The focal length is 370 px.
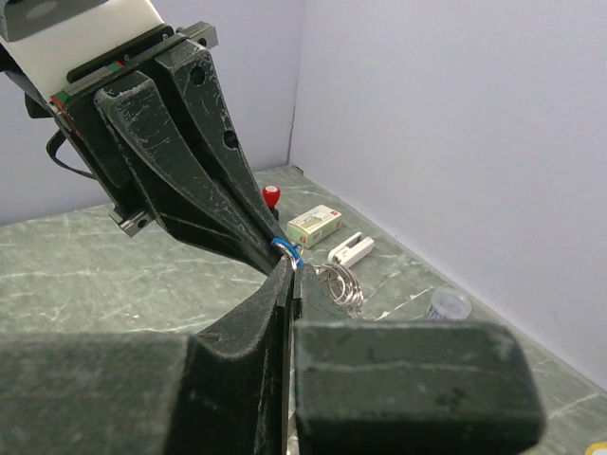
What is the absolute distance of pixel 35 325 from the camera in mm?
495

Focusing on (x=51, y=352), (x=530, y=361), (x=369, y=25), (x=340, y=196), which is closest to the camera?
(x=51, y=352)

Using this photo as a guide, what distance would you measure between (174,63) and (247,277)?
50.3cm

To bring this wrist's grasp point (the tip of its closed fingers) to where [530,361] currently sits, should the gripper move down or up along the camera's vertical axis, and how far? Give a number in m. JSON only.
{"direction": "down", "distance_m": 0.193}

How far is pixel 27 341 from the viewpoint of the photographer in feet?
0.11

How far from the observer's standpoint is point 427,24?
24.39 inches

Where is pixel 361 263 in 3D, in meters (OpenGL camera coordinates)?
(0.097, -0.072, -0.705)

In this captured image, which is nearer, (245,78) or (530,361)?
(530,361)

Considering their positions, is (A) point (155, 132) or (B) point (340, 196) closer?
(A) point (155, 132)

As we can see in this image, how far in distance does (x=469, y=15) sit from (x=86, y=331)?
71.8 centimetres

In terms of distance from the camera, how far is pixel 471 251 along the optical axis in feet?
2.21

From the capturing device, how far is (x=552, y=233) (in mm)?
560

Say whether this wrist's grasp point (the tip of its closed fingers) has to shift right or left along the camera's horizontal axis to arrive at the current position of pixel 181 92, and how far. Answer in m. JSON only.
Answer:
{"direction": "left", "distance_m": 0.051}

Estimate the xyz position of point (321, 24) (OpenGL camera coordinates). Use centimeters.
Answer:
(2.2, 43.3, -79.9)

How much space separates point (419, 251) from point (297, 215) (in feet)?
0.87

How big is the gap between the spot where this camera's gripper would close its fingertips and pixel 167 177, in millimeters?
72

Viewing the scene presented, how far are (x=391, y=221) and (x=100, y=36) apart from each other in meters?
0.71

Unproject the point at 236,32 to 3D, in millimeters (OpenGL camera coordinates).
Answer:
(-150, 389, -750)

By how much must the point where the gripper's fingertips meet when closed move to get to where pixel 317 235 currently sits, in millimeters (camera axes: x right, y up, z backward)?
(16, -4, -569)

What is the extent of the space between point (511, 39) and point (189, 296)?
609mm

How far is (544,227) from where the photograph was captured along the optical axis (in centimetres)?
56.6

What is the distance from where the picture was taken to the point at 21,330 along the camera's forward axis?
0.48 metres

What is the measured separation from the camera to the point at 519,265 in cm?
61.3

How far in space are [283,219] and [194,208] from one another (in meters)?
0.58

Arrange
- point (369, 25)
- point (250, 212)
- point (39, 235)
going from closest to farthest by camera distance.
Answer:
1. point (250, 212)
2. point (39, 235)
3. point (369, 25)

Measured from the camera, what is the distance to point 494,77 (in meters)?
0.56

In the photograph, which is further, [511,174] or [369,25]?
[369,25]
